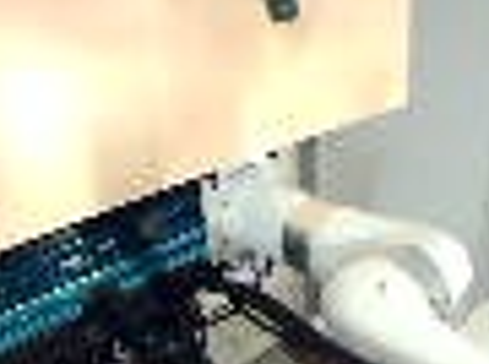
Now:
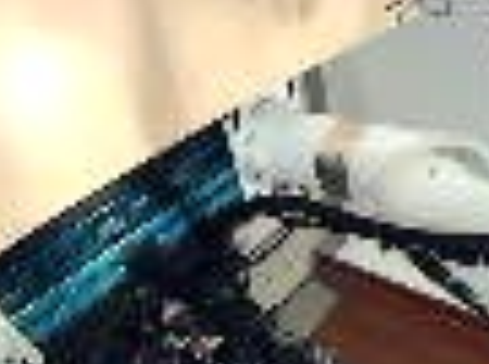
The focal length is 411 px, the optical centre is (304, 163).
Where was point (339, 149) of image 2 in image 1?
[306, 225]
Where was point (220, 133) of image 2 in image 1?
[196, 191]
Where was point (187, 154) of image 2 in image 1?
[162, 207]
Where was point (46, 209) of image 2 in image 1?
[18, 233]
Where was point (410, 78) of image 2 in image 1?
[398, 164]
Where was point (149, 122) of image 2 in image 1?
[131, 169]
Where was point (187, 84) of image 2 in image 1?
[172, 140]
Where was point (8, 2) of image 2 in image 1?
[16, 36]
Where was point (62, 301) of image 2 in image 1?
[14, 325]
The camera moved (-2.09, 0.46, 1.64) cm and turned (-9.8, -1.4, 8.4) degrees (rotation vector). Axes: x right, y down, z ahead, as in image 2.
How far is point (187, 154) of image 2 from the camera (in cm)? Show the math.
Match in image 1: (162, 207)
Lens distortion: too large to triangulate
Depth by eye ≈ 47.3 cm
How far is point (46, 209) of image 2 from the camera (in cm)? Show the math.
Match in image 1: (18, 233)
Lens distortion: too large to triangulate
Depth by eye ≈ 31.4 cm
